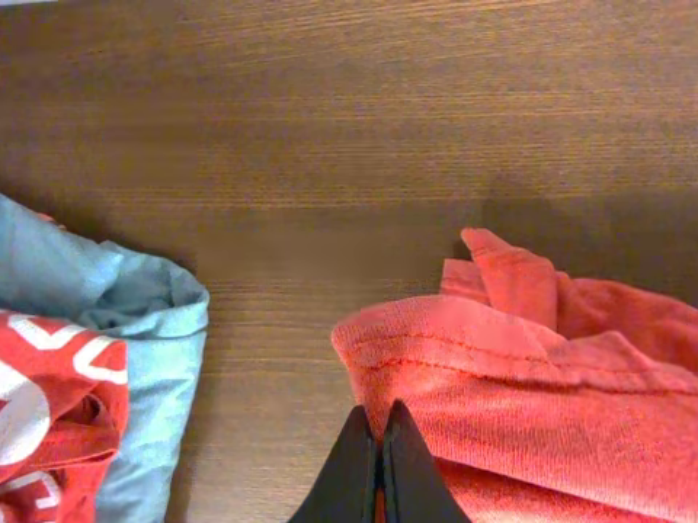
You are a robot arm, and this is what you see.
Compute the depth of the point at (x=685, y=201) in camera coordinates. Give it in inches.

10.5 inches from the camera.

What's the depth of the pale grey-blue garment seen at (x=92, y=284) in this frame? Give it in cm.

The pale grey-blue garment seen at (x=92, y=284) sits about 27.7 centimeters away.

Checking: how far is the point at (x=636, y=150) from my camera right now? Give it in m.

Looks like 0.272 meters.

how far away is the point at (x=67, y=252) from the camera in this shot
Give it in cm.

Roughly 28.5 centimeters from the viewpoint.

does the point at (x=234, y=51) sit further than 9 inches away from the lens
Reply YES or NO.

YES

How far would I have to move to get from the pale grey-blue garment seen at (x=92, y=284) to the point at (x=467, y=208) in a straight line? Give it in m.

Best guess: 0.223 meters.

